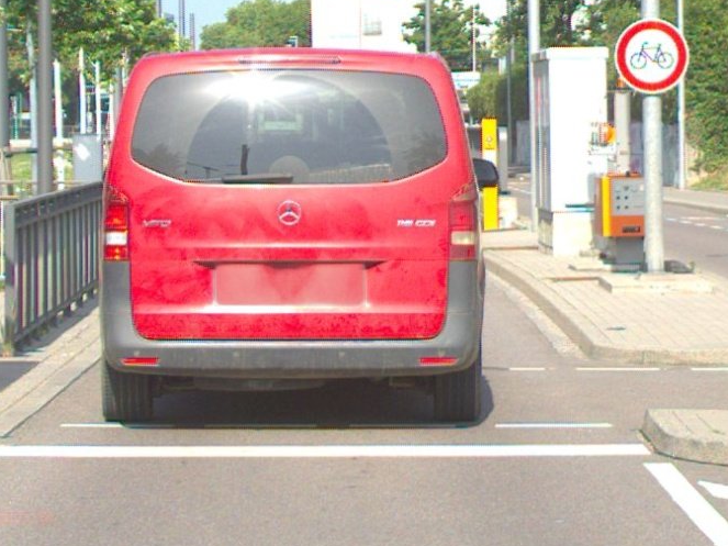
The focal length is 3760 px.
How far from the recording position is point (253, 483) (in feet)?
51.7

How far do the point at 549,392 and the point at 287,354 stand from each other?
3.66m

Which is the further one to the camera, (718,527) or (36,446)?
(36,446)

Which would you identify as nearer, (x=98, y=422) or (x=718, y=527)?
(x=718, y=527)

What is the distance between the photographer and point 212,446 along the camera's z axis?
17560 mm

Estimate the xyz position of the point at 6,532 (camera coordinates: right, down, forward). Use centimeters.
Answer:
(-132, 95, 1386)

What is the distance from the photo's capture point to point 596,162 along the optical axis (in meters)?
39.1

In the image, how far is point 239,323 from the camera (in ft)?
57.0

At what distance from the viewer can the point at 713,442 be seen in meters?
16.6

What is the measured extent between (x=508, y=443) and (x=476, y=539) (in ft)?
13.1

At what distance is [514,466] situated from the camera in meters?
16.5

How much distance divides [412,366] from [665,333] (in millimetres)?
7715

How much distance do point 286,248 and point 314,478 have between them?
168 cm

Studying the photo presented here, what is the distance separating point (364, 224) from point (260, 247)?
49 centimetres

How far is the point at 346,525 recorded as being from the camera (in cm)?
1423

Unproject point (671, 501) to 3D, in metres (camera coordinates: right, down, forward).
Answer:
(1.24, 0.92, 15.23)

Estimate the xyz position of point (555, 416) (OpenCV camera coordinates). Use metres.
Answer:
(0.97, 0.72, 19.04)

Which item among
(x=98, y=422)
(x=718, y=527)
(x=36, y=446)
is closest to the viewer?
(x=718, y=527)

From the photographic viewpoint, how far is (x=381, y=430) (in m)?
18.4

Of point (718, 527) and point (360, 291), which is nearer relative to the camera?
point (718, 527)

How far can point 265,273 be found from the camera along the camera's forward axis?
57.0 ft

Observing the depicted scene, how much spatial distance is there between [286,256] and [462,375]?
38.6 inches

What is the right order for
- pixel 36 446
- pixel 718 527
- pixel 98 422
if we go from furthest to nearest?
1. pixel 98 422
2. pixel 36 446
3. pixel 718 527
